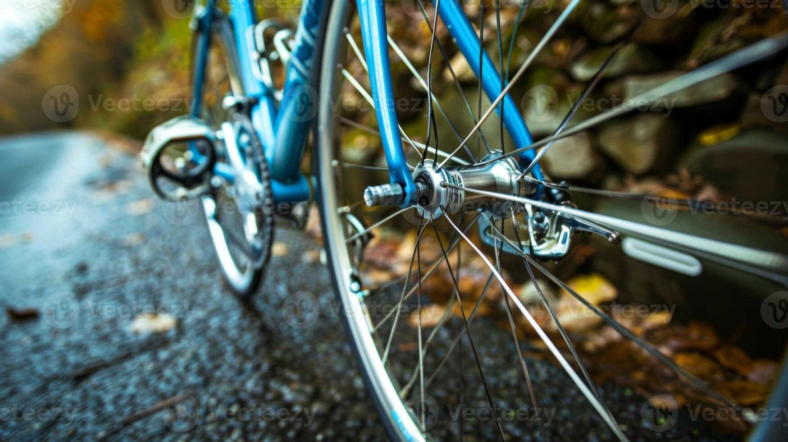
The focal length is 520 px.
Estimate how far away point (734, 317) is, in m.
0.568
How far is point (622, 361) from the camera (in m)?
0.595
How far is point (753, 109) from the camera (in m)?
0.576
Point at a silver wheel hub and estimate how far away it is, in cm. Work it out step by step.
Location: (476, 177)
Endpoints: (416, 191), (533, 186)
Apparent span = sqrt((533 - 416)**2 + (191 - 186)**2) = 117 px
Real span ~ 9.1 cm
Depth = focal length * real span / apparent span = 520 * 9.1 / 117 = 40.4 cm
